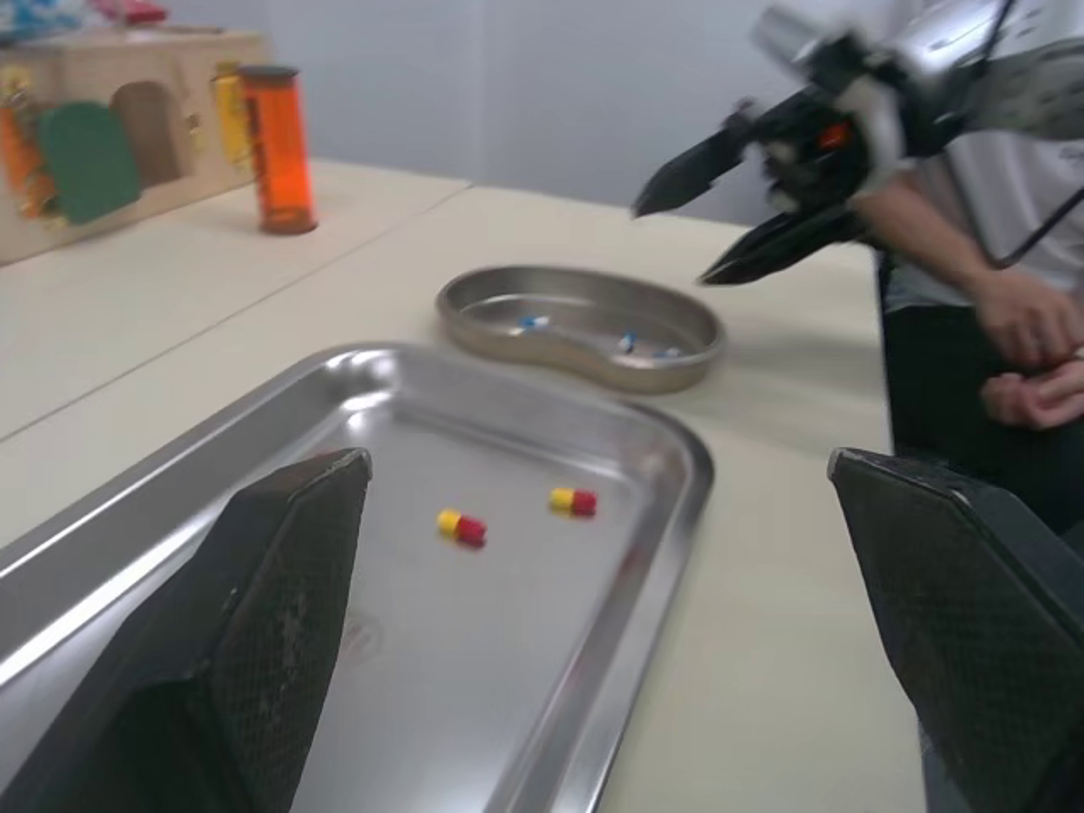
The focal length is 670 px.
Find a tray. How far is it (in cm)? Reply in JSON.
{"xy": [634, 337], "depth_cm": 41.3}
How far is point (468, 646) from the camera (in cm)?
22.7
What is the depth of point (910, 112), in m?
0.322
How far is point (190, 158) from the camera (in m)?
0.588
